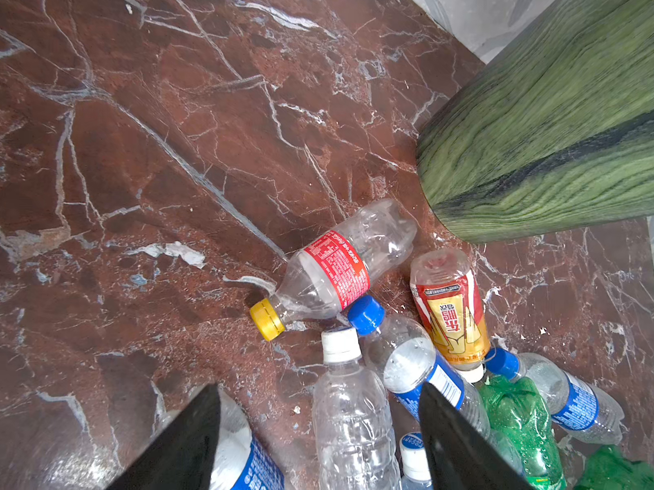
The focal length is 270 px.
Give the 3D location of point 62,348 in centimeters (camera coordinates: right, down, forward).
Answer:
(-17.8, 6.5, 17.9)

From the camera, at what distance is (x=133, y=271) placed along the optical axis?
206 mm

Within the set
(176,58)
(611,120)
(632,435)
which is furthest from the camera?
(632,435)

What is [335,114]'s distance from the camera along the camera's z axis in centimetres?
32.2

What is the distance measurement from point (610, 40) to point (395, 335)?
248 mm

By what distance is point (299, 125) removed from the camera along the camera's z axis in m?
0.297

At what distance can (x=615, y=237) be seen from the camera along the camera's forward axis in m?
0.580

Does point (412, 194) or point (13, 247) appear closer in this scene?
point (13, 247)

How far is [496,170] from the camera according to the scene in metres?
0.281

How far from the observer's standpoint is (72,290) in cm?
18.7

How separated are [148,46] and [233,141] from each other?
10.5 cm

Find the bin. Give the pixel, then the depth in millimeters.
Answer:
(564, 127), 226 millimeters

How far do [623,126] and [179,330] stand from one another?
1.163ft

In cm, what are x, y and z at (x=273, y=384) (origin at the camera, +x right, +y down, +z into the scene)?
(-4.6, 11.1, 23.4)

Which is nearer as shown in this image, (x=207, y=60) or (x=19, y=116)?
(x=19, y=116)

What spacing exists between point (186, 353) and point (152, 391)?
31 millimetres

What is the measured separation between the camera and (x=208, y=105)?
0.841 feet

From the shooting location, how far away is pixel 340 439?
0.198 meters
